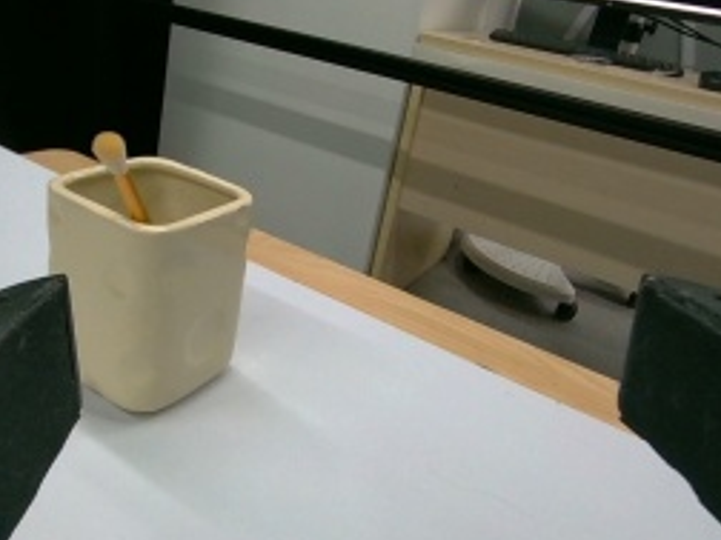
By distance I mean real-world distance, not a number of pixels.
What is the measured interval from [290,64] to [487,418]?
1.381 m

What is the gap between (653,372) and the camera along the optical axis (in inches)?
3.63

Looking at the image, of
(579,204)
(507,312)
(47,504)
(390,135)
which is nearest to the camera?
(47,504)

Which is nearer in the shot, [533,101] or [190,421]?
[190,421]

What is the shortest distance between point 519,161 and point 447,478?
118.7cm

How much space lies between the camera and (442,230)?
202.1 cm

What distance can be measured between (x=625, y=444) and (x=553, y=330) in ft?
5.046

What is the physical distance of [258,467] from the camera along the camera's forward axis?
0.292m

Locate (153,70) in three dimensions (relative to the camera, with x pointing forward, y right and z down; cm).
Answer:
(149.7, -51.7, -50.0)

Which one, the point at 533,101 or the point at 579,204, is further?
the point at 579,204

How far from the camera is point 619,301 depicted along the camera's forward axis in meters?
2.086

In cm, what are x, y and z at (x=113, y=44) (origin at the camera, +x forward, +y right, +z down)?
(141.9, -58.9, -53.9)

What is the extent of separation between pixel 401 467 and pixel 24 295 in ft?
0.856

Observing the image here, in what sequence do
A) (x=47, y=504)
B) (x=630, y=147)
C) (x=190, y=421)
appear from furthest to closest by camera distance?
(x=630, y=147) > (x=190, y=421) > (x=47, y=504)

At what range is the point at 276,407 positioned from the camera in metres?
0.335

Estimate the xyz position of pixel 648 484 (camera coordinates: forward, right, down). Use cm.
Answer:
(34.2, 14.9, 11.2)

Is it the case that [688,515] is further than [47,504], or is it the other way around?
[688,515]

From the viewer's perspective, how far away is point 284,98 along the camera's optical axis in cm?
161.8

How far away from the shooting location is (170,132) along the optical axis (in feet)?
6.015

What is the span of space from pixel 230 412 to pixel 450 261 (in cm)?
188.1

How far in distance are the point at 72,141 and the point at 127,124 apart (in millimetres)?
156

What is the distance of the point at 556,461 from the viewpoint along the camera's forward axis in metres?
0.344

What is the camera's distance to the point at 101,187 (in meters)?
0.310
